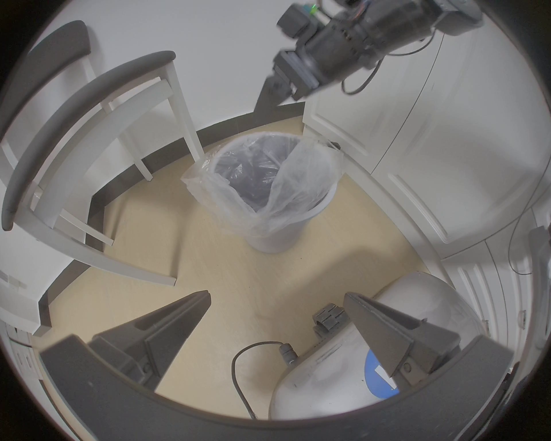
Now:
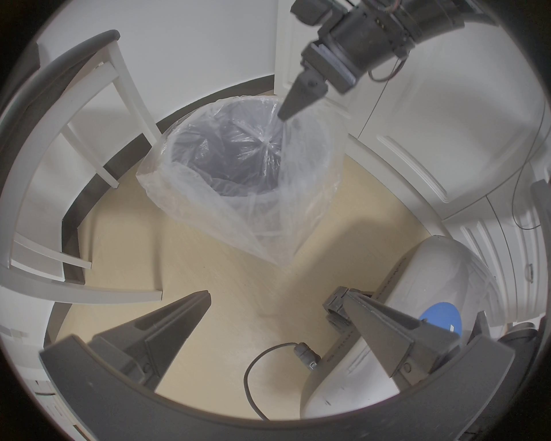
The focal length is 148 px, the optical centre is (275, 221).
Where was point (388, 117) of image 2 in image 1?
[400, 158]
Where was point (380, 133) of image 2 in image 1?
[392, 171]
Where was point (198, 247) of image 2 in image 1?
[215, 247]
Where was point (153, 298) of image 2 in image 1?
[167, 282]
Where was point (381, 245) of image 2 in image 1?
[377, 274]
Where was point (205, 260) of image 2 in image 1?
[220, 260]
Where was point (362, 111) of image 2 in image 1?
[377, 150]
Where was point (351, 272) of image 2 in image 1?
[344, 294]
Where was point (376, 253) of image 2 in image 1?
[370, 280]
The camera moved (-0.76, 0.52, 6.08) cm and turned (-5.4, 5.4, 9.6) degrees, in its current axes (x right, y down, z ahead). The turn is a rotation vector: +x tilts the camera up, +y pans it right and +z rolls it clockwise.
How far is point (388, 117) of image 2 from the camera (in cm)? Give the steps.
Same point in image 1: (400, 158)
Lens distortion: too large to triangulate
Depth ≈ 28.9 cm
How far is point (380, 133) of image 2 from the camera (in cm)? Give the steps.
Same point in image 1: (392, 171)
Lens distortion: too large to triangulate
Depth ≈ 33.9 cm
